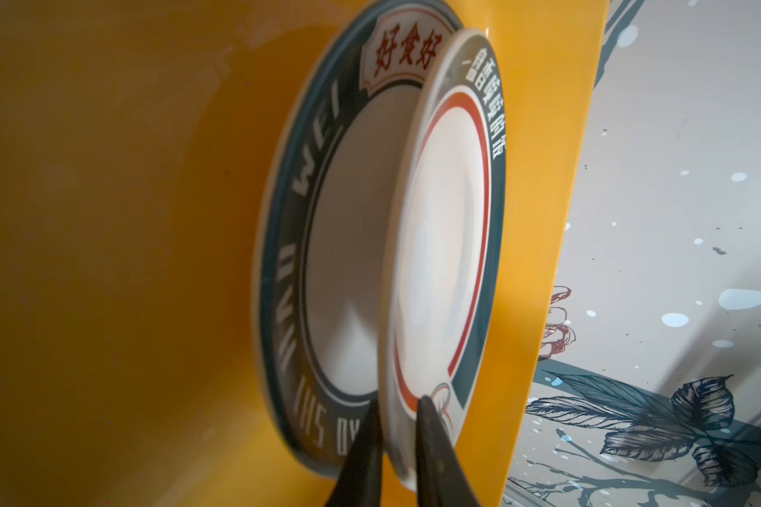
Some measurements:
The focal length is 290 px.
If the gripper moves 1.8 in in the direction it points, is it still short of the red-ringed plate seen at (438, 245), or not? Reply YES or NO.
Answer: YES
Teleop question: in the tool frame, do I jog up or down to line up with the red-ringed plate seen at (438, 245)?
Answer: You'd move up.
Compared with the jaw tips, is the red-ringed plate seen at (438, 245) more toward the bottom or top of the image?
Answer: The red-ringed plate seen at (438, 245) is nearer the top of the image than the jaw tips.
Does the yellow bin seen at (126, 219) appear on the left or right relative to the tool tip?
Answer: I'm going with left.
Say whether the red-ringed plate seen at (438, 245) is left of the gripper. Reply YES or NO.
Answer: NO
